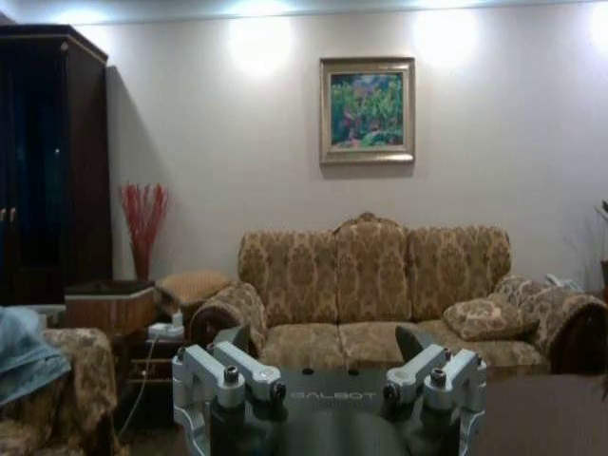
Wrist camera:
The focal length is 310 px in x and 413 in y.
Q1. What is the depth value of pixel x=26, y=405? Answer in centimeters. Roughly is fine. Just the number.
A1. 107

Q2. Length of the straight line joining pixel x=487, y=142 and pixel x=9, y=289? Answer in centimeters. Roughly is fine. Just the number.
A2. 382

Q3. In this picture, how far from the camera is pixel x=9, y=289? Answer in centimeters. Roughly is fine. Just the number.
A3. 223

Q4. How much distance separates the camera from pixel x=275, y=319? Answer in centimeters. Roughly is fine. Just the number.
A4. 223

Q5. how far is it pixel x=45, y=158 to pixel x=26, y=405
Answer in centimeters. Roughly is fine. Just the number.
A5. 173

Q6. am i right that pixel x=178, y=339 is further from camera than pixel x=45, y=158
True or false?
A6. False

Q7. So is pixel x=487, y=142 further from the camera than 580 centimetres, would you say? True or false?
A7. False

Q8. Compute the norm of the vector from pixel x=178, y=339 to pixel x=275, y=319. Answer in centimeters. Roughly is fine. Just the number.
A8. 68

